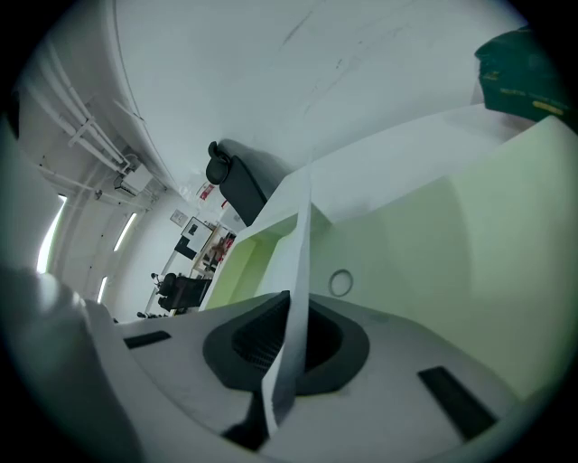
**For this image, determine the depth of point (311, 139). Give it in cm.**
approx. 41.2 centimetres

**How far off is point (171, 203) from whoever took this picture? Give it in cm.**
approx. 447.5 centimetres

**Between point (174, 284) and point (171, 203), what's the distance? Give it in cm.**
approx. 495.4 centimetres

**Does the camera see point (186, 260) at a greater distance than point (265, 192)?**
yes

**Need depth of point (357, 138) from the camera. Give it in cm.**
approx. 32.8 centimetres

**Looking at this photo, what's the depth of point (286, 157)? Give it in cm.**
approx. 54.6 centimetres

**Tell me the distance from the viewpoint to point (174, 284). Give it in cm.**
approx. 134.7 centimetres

